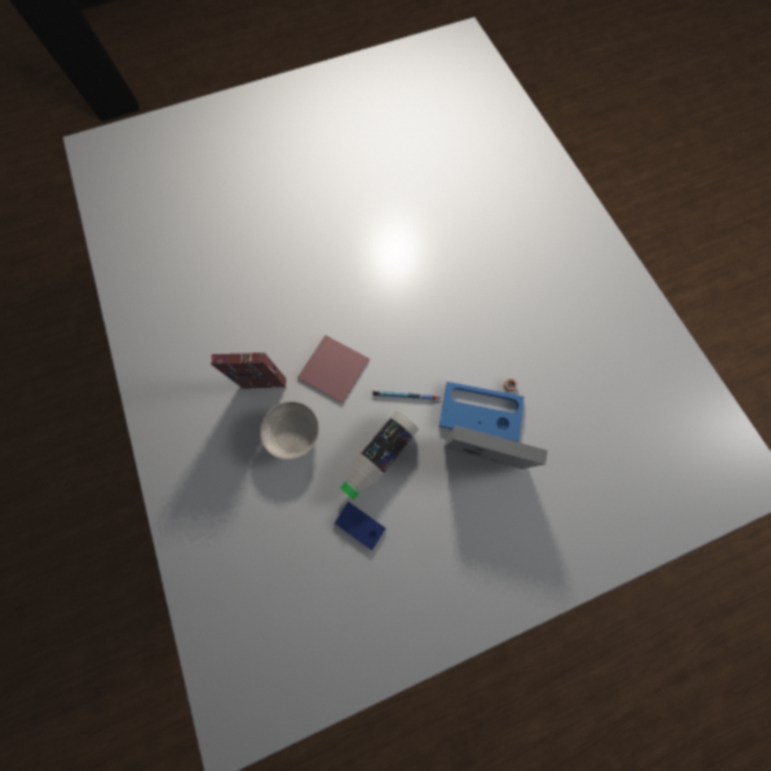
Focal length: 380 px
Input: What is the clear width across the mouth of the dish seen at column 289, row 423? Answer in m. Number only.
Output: 0.09
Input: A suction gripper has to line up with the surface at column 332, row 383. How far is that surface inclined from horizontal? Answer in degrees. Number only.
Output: 0
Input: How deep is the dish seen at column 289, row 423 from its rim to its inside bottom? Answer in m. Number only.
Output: 0.03
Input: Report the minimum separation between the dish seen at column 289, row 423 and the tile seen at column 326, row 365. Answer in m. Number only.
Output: 0.05
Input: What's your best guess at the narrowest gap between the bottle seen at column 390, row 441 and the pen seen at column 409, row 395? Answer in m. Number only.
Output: 0.03
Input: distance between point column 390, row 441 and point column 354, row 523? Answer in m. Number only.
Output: 0.14
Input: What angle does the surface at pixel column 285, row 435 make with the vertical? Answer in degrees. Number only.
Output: 90
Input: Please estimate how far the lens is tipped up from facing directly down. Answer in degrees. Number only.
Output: 16
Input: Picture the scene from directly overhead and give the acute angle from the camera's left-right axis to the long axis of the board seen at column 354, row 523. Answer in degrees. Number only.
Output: 34
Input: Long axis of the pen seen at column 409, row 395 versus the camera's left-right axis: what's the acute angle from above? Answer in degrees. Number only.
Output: 4
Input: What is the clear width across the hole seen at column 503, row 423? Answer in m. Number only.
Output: 0.02
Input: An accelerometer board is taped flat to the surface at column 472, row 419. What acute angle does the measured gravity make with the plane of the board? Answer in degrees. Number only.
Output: 89
